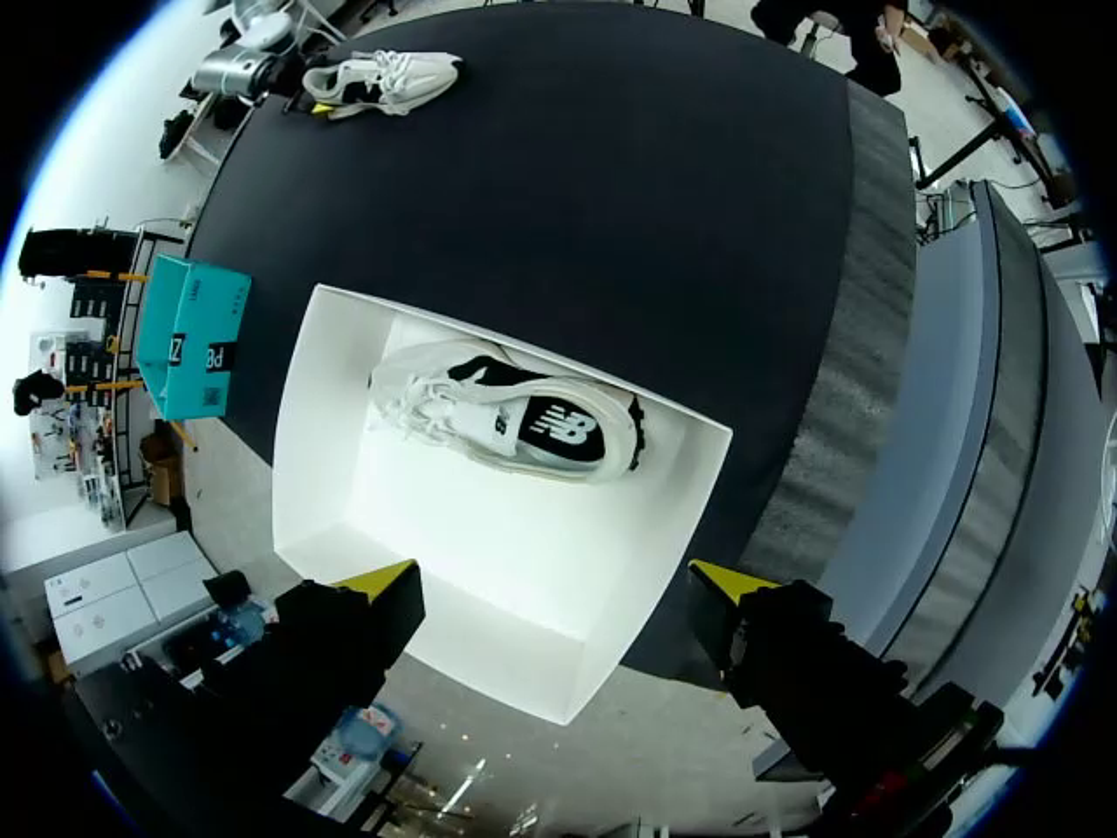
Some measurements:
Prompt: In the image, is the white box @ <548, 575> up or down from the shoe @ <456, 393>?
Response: down

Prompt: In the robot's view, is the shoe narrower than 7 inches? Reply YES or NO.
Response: YES

